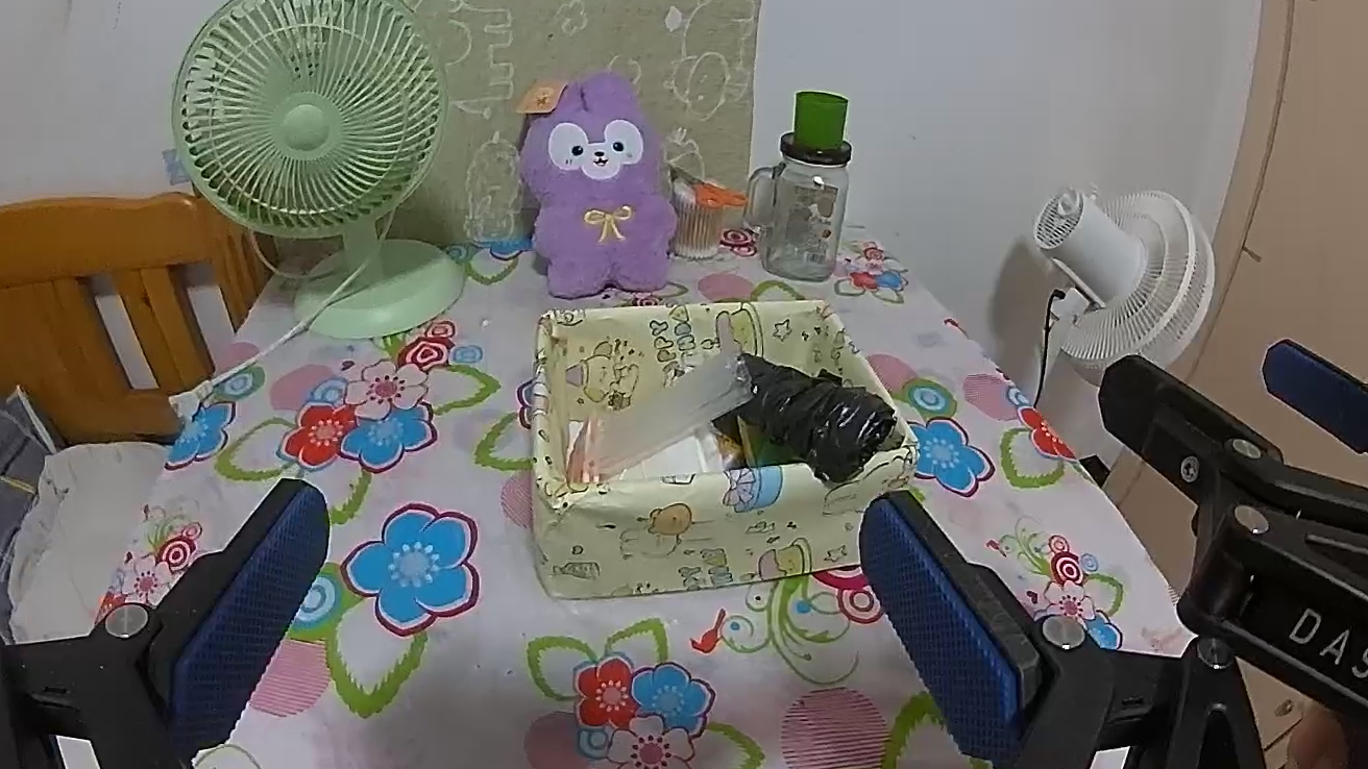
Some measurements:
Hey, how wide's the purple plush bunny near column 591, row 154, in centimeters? 11.8 centimeters
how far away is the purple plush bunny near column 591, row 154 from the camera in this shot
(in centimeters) 59.6 centimeters
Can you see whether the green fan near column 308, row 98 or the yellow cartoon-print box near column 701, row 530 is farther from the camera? The green fan
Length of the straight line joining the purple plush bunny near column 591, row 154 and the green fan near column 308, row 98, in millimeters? 276 millimeters
